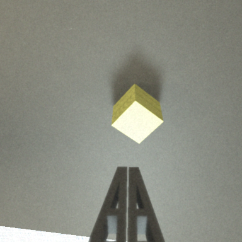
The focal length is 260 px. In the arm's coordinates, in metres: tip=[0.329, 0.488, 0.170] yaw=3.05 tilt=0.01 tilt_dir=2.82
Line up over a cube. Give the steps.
Cube: pixel (137, 114)
Where the gripper would land: (128, 83)
Offset right in the picture ≈ 0.006 m
Offset up in the picture ≈ -0.010 m
Picture right, in the arm's axes = (cos(yaw), sin(yaw)) = (cos(3.05), sin(3.05)) = (-0.996, 0.091)
Picture up, in the arm's axes = (-sin(yaw), cos(yaw)) = (-0.091, -0.996)
Move = offset right × picture right + offset up × picture up = 0.006 × (-0.996, 0.091) + (-0.010) × (-0.091, -0.996) = (-0.005, 0.011) m
Target = tip + move = (0.329, 0.488) + (-0.005, 0.011) = (0.324, 0.499) m
Length of the move = √((-0.005)² + 0.011²) = 0.012 m
Lined up before moving (within 0.02 m)? 0.012 < 0.02, so yes
